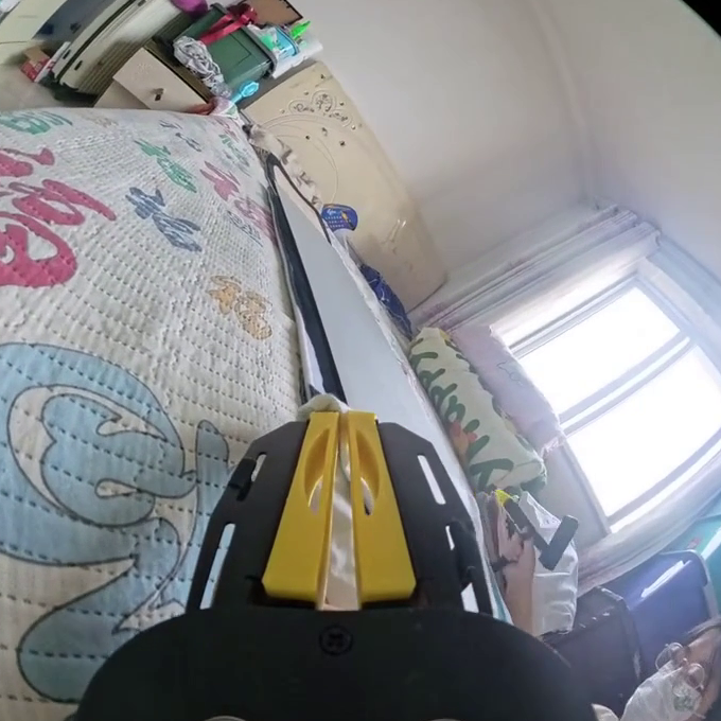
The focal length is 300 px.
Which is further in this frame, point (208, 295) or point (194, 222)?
point (194, 222)

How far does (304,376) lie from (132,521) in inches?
8.68

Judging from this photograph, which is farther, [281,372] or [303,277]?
[303,277]

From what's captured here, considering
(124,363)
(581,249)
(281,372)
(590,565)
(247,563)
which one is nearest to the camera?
(247,563)

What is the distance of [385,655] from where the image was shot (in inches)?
1.40

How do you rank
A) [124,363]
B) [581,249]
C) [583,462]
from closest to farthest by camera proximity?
[124,363] → [583,462] → [581,249]

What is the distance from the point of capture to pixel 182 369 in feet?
0.541

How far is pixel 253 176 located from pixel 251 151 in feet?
2.074

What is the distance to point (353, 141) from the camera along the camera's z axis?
6.443ft

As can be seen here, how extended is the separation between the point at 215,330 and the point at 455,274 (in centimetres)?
315.9

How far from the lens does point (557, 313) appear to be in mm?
2437

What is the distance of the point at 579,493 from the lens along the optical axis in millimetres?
1468

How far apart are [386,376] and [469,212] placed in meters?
2.630

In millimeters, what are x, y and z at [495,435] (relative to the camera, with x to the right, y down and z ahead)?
(666, 346, 1344)

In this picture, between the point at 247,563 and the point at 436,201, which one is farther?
the point at 436,201

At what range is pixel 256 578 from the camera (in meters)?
0.054

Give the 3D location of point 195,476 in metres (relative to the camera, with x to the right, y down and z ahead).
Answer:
(-0.084, 0.057, 0.129)

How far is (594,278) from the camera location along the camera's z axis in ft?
7.151

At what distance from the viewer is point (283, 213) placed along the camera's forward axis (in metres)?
0.786

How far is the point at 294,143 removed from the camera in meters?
1.773

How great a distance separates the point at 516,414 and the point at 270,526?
1.675m

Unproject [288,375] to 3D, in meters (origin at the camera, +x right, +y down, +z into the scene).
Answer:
(-0.068, 0.014, 0.280)

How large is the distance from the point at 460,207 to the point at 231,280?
2870 mm
